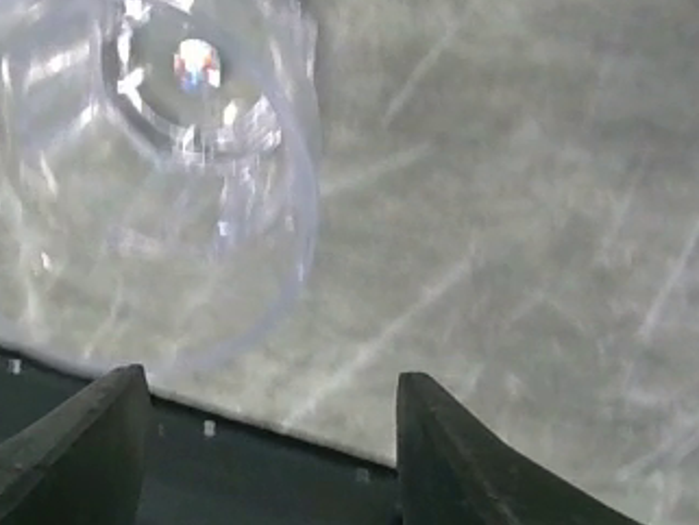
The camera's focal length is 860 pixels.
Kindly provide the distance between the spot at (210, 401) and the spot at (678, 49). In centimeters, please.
19 cm
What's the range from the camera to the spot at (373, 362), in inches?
11 in
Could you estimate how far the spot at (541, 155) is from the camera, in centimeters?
24 cm
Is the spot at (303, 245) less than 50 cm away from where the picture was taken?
Yes
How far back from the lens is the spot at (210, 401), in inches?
12 in
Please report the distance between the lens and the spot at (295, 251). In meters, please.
0.27 m
